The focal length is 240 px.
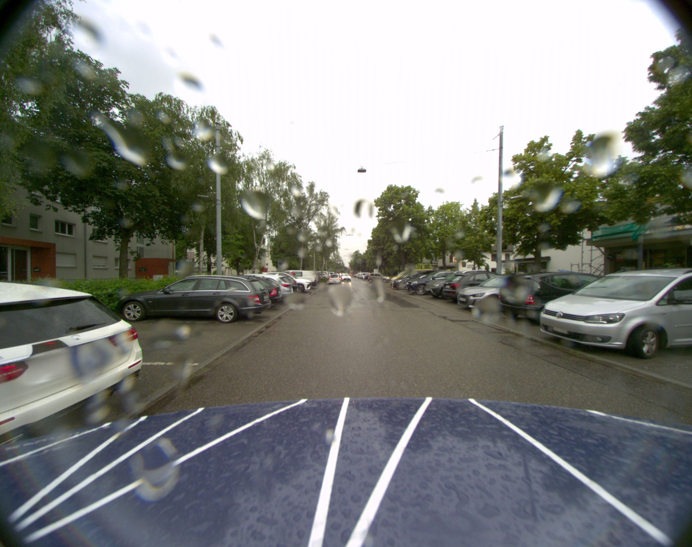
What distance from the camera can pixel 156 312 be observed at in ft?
24.0

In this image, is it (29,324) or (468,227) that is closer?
(29,324)

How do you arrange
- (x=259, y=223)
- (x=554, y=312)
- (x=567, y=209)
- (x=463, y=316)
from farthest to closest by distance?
(x=259, y=223), (x=567, y=209), (x=463, y=316), (x=554, y=312)

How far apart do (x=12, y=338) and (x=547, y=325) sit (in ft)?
26.8

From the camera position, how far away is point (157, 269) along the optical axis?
30814 mm

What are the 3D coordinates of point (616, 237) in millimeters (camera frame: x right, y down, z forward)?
(20083, -2923, 18114)

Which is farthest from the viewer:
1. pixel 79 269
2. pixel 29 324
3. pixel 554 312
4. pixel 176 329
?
pixel 79 269

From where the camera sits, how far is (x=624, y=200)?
10983 millimetres

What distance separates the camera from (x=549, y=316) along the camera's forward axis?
5.53 metres

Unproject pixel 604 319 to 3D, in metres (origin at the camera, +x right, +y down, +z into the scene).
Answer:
(4.86, 0.81, 4.60)

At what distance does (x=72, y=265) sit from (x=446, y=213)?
4000 cm

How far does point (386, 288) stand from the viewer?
26.6 meters

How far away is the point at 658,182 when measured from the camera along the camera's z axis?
30.0 ft

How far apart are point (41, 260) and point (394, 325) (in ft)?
73.7

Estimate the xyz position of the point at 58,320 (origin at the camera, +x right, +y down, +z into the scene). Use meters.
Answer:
(-2.92, 0.45, 2.45)

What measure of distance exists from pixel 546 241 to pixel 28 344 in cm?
2380

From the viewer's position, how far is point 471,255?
29.7 meters

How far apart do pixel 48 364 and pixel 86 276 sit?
29.5 meters

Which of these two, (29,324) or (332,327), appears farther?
(332,327)

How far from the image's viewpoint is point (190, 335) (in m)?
6.49

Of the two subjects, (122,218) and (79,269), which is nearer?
(122,218)

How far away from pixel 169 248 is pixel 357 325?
1433 inches

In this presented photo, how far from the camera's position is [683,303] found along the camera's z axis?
5.10m
